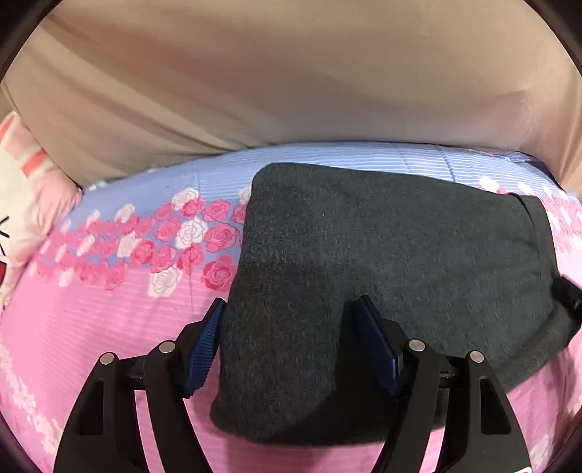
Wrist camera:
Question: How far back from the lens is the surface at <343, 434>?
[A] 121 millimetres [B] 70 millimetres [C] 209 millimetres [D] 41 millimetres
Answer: B

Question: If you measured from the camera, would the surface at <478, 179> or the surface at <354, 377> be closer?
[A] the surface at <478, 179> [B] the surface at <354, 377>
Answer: B

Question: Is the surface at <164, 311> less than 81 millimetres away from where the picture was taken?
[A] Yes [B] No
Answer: B

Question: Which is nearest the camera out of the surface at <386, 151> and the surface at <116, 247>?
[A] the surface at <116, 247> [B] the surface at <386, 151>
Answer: A

